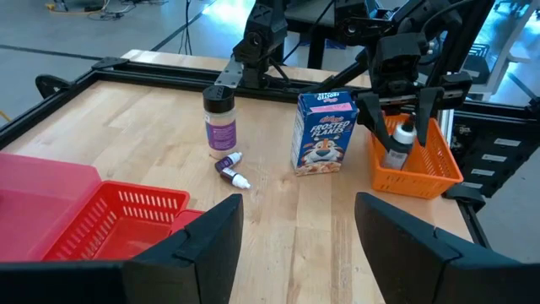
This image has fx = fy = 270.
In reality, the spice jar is 4.2 centimetres wide.
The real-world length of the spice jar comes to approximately 11.2 centimetres.
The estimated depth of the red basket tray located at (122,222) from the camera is 34.8 centimetres.
